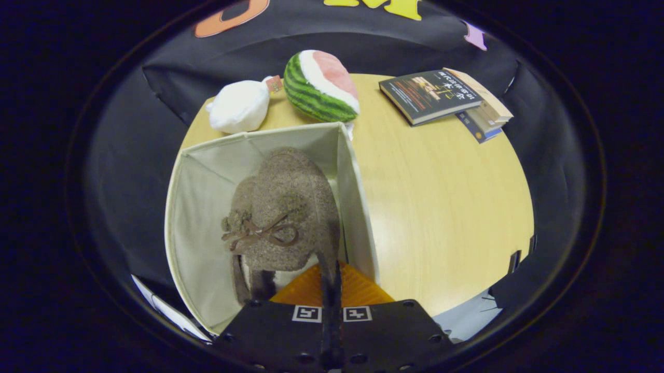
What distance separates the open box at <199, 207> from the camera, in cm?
Somewhere near 16.3 centimeters.
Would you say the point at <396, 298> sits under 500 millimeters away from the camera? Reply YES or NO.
YES
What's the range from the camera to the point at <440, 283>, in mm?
227 millimeters.
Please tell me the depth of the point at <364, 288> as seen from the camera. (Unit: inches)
About 3.7 inches from the camera.
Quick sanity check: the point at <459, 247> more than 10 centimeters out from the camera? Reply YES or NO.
YES
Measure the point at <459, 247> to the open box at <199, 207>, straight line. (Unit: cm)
Best guess: 45.0 centimeters.
